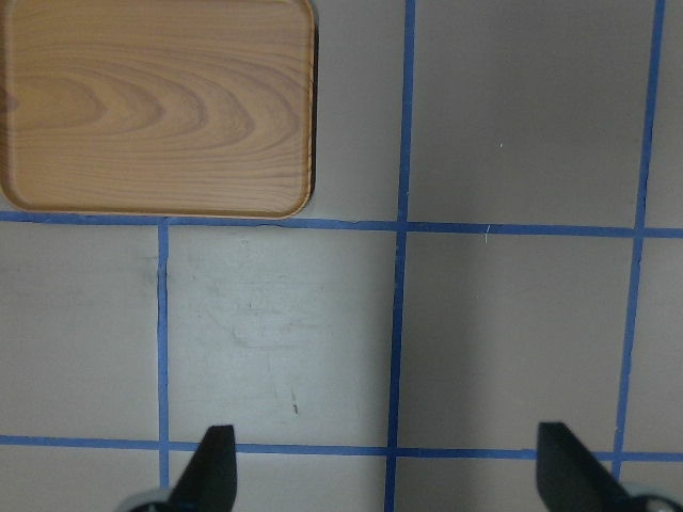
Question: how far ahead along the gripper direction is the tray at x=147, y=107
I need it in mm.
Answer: 344 millimeters

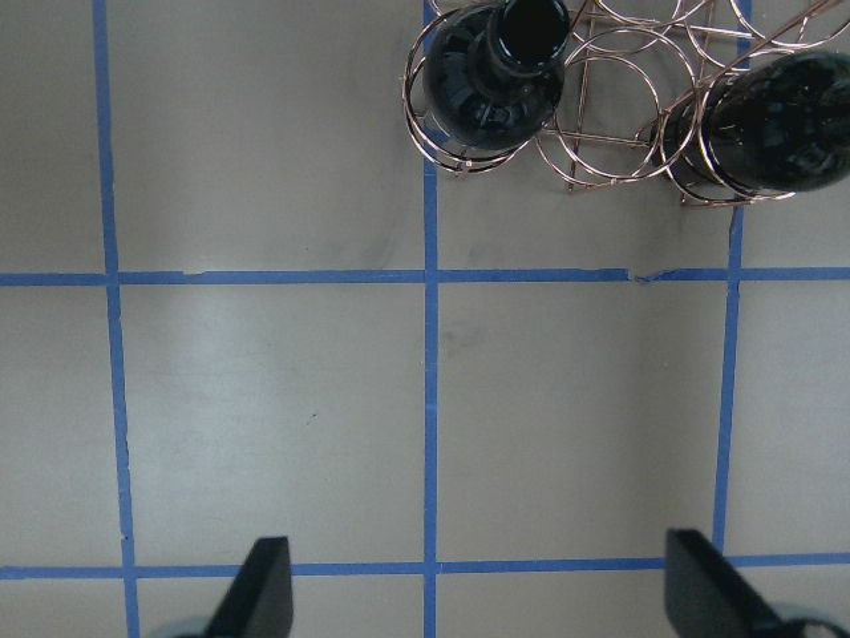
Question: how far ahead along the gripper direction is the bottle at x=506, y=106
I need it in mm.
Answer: 151 millimeters

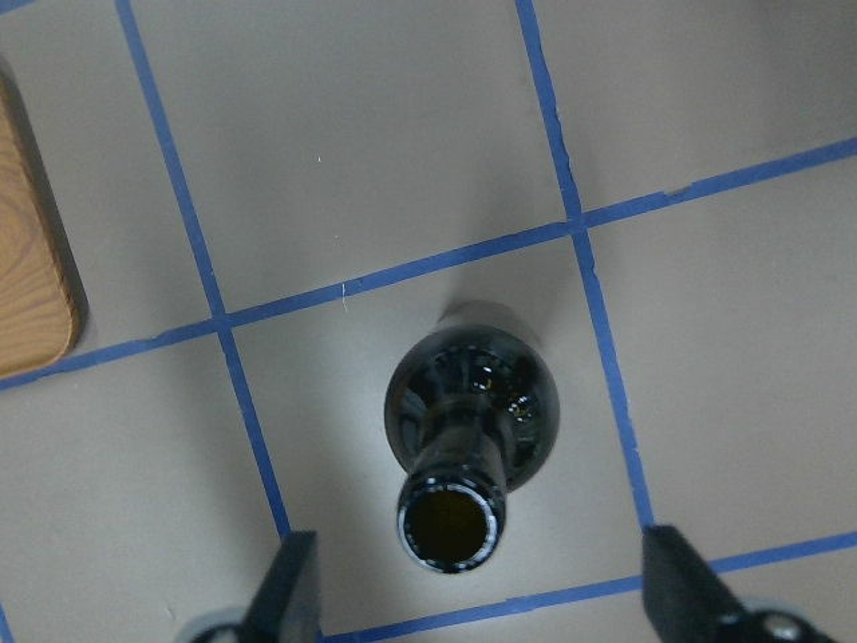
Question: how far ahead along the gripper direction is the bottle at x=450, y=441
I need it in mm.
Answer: 51 millimeters

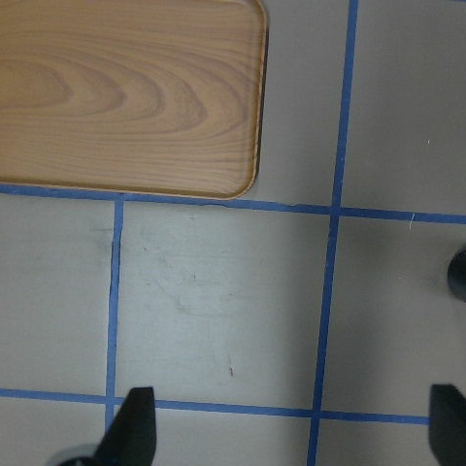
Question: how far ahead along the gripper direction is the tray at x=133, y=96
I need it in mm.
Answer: 347 millimeters

